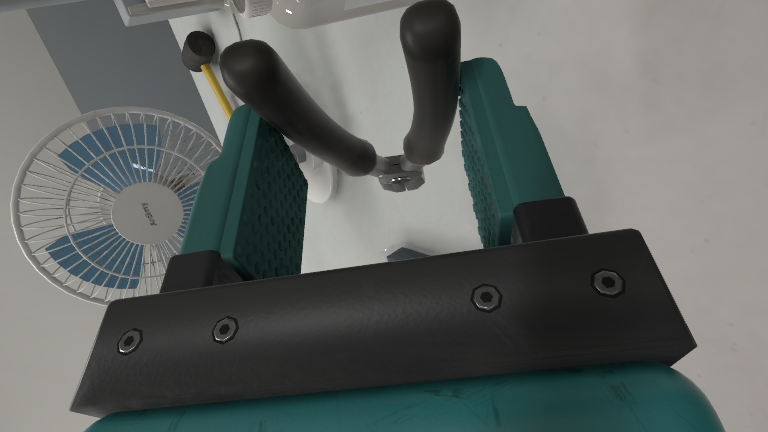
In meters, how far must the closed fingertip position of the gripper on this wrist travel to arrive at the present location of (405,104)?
0.336

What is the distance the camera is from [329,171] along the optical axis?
637 millimetres

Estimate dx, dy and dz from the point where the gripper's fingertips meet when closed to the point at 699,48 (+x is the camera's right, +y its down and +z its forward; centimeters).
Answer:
(18.1, -6.7, 10.1)

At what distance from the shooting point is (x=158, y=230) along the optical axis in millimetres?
520

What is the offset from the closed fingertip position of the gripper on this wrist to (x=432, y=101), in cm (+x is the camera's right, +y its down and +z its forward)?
(1.7, -0.4, -1.9)

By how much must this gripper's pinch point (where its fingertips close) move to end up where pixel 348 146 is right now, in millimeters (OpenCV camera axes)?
(-10, 1, 23)

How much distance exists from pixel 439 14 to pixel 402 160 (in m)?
0.115

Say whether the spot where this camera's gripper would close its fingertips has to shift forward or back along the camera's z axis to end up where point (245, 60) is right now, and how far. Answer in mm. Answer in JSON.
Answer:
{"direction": "back", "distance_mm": 42}

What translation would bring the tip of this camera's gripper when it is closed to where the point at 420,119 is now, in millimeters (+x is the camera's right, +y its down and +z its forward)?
(15, -3, -1)

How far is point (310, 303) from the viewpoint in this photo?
6.8 centimetres

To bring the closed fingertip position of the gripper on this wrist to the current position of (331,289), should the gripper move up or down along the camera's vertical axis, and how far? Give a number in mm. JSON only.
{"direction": "down", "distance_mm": 39}

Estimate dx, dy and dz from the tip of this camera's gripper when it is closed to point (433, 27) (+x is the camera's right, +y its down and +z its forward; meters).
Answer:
(0.014, -0.011, -0.047)

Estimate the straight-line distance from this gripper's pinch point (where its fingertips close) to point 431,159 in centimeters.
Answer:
4.7

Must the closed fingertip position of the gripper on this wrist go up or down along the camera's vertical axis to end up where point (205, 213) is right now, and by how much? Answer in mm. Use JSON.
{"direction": "down", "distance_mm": 26}

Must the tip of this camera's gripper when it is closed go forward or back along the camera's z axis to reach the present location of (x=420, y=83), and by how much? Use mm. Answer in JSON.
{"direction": "back", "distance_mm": 29}

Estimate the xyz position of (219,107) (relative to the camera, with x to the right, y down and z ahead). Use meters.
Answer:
(-0.407, -0.268, 1.009)

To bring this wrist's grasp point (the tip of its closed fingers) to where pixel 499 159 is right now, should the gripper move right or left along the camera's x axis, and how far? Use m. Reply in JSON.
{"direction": "right", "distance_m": 0.028}

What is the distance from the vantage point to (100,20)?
2206 mm
